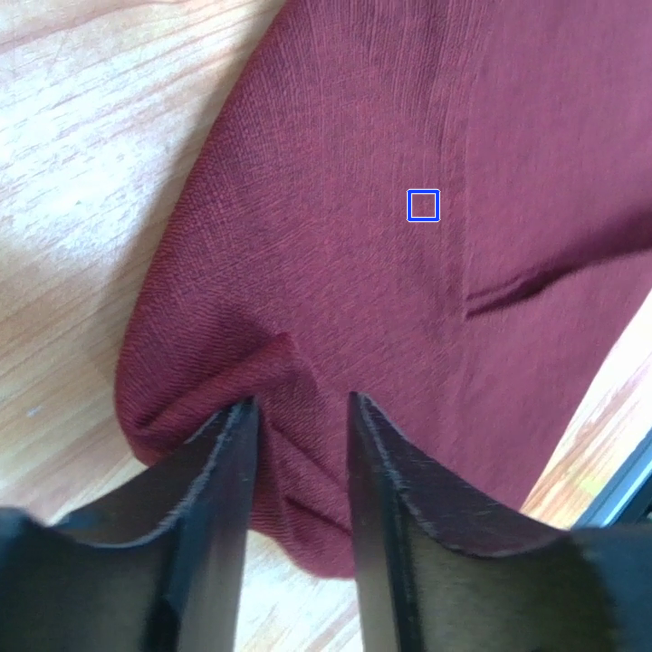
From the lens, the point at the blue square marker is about 19.3 centimetres away.
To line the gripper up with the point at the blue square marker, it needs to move 3.9 centimetres right.
